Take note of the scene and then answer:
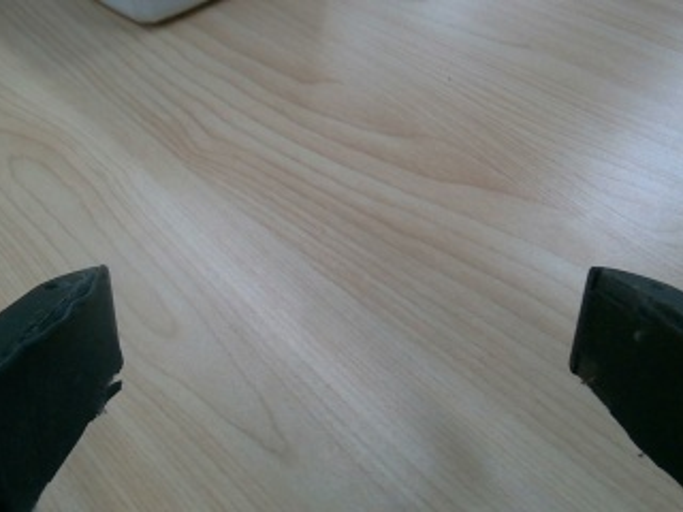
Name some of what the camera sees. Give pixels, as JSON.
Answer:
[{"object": "box", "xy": [148, 7]}]

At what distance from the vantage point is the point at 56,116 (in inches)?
7.24

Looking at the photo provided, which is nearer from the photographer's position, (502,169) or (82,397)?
(82,397)

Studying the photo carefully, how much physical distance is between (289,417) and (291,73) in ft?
0.517

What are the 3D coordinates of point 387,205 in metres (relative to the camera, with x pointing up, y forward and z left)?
(0.018, 0.173, -0.016)

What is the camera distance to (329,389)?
13.1 cm

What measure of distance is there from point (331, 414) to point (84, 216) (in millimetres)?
109

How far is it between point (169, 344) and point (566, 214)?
0.487 feet

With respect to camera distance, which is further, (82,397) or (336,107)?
(336,107)

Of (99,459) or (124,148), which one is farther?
(124,148)

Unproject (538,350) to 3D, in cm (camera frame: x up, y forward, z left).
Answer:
(-2.9, 14.5, -5.9)

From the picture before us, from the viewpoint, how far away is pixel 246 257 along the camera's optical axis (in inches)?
6.04

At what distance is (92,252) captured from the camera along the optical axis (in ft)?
0.485

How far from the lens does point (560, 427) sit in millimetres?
132

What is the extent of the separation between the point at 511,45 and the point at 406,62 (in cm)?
6.1

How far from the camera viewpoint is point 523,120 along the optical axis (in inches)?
8.29

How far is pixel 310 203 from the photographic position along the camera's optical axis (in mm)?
170

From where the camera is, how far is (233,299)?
14.3 cm
